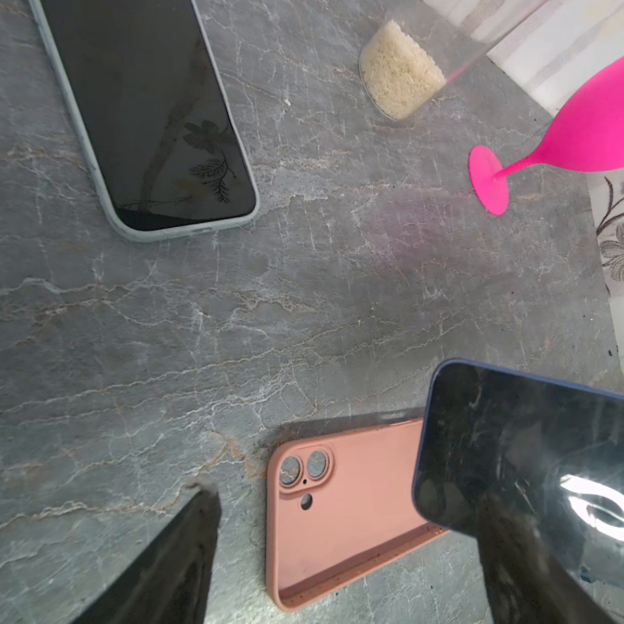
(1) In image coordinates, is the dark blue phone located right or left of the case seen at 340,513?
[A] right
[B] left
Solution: A
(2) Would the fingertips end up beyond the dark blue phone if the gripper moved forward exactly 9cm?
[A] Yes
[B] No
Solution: A
